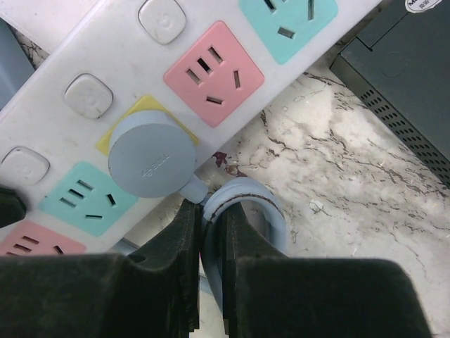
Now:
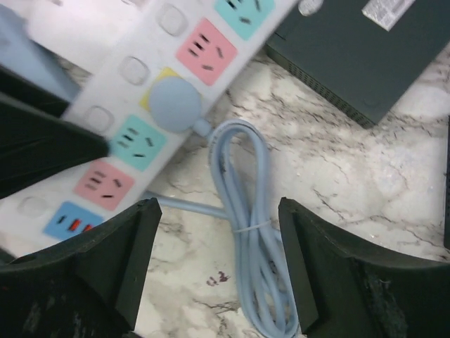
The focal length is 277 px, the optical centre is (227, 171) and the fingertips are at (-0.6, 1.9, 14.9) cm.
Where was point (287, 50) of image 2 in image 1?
[371, 68]
